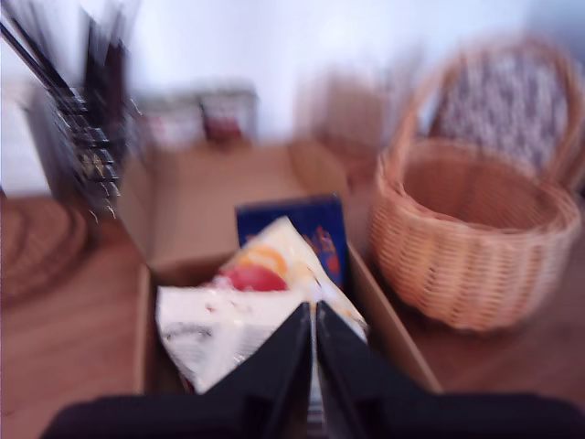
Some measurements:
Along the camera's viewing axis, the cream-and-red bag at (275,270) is 15.1 in out.
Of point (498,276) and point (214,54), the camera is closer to point (498,276).
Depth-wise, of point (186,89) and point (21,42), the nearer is point (21,42).
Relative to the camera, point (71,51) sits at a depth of 22.8 in.
